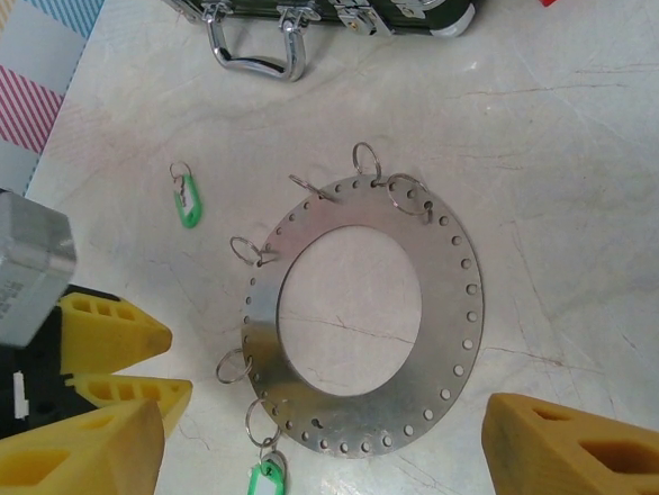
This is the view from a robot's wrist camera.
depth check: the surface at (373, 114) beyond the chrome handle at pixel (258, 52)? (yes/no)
No.
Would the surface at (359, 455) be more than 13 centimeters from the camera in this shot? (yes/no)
Yes.
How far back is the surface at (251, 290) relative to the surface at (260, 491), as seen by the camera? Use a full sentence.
The extra depth of the surface at (251, 290) over the surface at (260, 491) is 4.5 centimeters.
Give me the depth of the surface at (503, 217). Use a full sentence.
The camera is separated from the surface at (503, 217) by 18.9 centimeters.
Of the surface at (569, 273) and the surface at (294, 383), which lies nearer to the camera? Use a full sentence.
Between the surface at (294, 383) and the surface at (569, 273), the nearer to the camera turns out to be the surface at (569, 273).
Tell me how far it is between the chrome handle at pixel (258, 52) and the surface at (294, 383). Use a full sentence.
The distance from the chrome handle at pixel (258, 52) to the surface at (294, 383) is 23.8 centimeters.
